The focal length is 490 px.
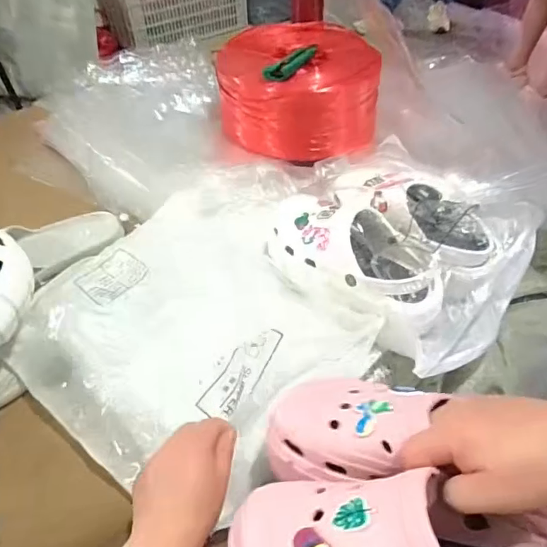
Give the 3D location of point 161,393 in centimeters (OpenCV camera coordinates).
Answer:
(-12.3, 13.2, 54.3)

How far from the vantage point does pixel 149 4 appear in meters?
2.032

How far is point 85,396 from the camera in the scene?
0.541 metres

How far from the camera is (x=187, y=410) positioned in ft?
1.746

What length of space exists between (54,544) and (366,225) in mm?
456

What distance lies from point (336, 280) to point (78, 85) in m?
0.593

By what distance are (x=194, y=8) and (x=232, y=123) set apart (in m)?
1.567

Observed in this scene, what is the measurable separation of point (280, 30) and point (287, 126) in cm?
17.9

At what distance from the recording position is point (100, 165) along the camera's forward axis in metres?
0.762

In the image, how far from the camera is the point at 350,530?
12.60 inches

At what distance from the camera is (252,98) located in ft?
2.639

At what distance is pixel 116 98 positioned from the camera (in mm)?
863

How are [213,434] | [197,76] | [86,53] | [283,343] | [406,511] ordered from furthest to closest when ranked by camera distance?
1. [86,53]
2. [197,76]
3. [283,343]
4. [213,434]
5. [406,511]

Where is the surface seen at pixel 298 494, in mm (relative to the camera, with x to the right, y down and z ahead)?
(18, 159, 357)

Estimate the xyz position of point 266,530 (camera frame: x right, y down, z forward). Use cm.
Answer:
(-0.5, 17.6, 33.9)

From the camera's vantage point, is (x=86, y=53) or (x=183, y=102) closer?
(x=183, y=102)

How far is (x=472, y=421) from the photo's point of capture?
1.088ft

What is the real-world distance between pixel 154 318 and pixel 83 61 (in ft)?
5.514

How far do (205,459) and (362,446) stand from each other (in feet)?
0.453

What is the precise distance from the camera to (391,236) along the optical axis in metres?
0.579

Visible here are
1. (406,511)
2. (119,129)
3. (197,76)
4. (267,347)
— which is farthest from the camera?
(197,76)

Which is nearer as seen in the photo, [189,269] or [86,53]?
[189,269]

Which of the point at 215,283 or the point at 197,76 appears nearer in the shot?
the point at 215,283
